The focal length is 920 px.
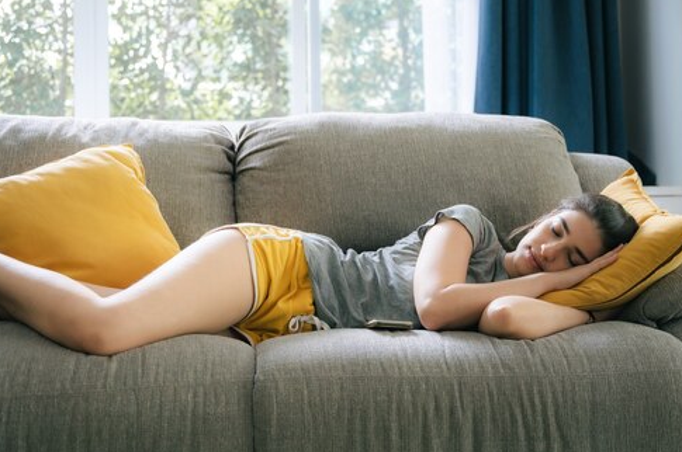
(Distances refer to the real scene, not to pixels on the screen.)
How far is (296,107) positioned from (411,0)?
0.61 meters

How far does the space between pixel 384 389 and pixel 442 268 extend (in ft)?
1.30

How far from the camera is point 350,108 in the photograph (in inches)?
136

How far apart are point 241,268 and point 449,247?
0.43 m

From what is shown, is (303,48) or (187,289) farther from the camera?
(303,48)

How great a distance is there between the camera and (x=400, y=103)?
3.47m

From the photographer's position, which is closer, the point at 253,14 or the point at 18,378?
the point at 18,378

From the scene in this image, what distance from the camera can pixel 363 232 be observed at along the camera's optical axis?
221 centimetres

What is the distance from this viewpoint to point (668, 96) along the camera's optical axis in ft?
10.6

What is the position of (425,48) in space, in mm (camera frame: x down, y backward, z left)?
(-668, -3437, -317)

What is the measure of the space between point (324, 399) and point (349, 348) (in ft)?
0.39

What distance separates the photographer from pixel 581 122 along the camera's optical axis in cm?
331

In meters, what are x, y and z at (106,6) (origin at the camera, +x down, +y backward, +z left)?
(-0.80, -3.28, 0.85)

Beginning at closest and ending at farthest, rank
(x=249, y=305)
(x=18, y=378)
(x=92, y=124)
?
1. (x=18, y=378)
2. (x=249, y=305)
3. (x=92, y=124)

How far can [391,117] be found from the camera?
93.9 inches

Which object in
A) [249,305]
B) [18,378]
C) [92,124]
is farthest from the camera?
[92,124]

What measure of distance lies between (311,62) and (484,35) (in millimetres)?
642

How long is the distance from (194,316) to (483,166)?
0.91 meters

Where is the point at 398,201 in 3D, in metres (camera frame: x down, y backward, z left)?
(-0.06, -2.22, -0.14)

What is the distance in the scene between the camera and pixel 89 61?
10.8 ft

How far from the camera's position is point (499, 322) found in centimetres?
168

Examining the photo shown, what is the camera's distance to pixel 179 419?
4.84ft

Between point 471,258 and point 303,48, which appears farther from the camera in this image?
point 303,48
